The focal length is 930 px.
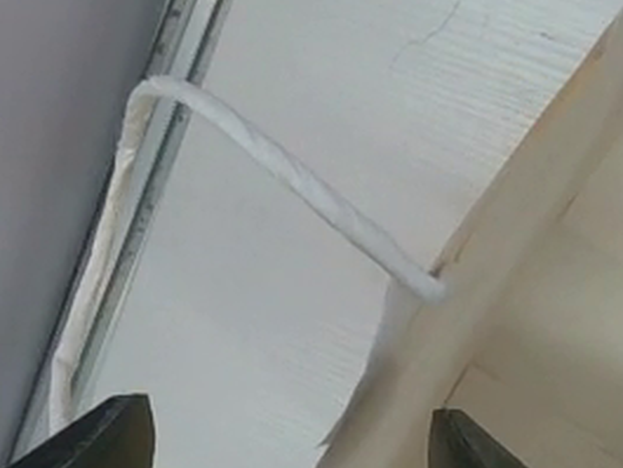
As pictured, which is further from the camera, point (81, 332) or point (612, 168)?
point (81, 332)

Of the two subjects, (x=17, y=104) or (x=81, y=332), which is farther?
(x=81, y=332)

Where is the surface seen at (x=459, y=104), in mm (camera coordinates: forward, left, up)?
(399, -63, 54)

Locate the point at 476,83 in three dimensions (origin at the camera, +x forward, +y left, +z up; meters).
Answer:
(0.396, -0.069, 0.063)

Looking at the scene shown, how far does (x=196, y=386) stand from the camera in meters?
0.444

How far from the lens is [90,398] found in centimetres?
46.4

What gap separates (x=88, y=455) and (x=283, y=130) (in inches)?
12.55

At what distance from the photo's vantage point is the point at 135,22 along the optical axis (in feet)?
1.546

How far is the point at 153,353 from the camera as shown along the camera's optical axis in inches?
17.72

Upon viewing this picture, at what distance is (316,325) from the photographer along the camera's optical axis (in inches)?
16.67

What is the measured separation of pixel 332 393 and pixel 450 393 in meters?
0.055

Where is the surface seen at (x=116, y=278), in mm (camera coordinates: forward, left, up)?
(458, 96, -23)

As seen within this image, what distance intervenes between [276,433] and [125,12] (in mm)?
216

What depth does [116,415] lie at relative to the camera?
0.133 m

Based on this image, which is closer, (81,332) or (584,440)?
(584,440)

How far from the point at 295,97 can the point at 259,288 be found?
0.088 m

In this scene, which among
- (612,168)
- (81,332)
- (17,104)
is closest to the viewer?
(612,168)

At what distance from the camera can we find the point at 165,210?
445 millimetres

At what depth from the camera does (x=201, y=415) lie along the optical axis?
0.443 metres

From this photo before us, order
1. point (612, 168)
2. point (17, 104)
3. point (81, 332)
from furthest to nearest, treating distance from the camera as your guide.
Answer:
point (81, 332) > point (17, 104) > point (612, 168)

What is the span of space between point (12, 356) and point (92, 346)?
0.063m

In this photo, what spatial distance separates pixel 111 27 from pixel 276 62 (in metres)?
0.088

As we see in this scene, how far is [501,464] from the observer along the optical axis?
112 mm
